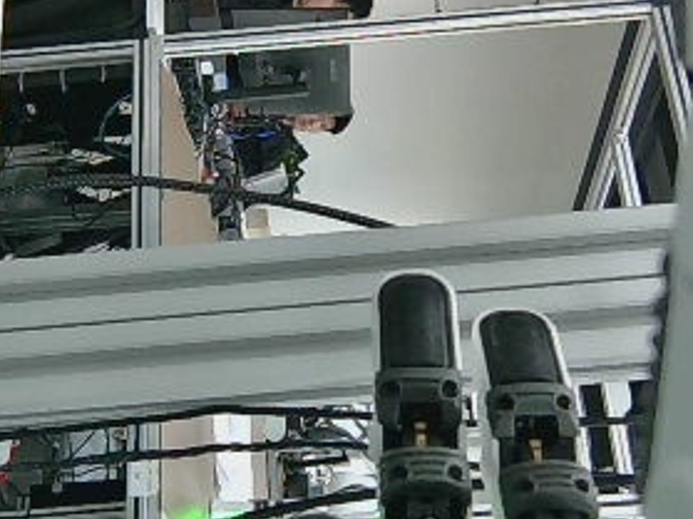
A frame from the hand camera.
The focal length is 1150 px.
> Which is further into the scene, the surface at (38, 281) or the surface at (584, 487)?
The surface at (38, 281).
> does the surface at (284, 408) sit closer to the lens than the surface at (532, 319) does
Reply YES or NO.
NO.
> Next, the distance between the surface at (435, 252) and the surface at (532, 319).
18.6 cm.
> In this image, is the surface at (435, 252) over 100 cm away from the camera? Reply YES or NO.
NO.
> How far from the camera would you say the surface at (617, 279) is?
43.6 cm.
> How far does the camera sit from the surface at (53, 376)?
42.7 cm.
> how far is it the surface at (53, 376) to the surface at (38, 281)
3.9 cm.
